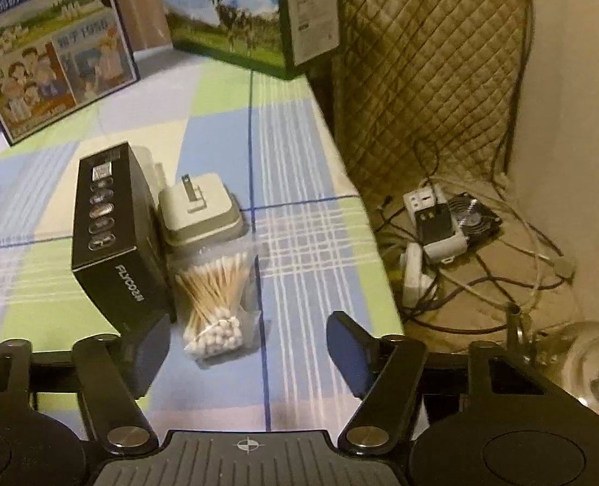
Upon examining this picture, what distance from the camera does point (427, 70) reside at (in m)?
0.676

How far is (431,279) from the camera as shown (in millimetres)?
642

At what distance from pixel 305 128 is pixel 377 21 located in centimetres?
32.1

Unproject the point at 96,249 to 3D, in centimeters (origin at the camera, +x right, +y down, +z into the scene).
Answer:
(-11.9, 0.5, 22.0)

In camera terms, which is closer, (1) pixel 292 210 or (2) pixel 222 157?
(1) pixel 292 210

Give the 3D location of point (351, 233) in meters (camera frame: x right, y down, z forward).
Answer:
(0.041, -0.007, 0.324)

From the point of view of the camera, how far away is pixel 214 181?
1.094 ft

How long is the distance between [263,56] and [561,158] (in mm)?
571

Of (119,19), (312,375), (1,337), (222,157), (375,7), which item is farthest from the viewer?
(375,7)

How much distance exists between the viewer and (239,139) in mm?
422

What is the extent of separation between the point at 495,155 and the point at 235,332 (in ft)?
2.482

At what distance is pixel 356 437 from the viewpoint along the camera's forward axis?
0.060 m

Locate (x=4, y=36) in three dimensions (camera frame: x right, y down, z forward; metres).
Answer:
(-0.372, -0.266, 0.372)

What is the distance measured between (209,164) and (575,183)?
2.102ft

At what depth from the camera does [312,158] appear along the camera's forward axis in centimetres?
39.1

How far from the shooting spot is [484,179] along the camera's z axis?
80.9 cm

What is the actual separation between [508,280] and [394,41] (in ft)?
1.491

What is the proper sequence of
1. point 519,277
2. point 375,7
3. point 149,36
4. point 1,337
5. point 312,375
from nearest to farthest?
point 312,375, point 1,337, point 375,7, point 519,277, point 149,36

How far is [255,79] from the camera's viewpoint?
51.6 cm

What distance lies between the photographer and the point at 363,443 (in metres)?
0.058

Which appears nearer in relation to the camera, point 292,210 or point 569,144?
point 292,210

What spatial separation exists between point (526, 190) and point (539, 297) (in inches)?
10.22

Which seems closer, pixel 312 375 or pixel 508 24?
pixel 312 375
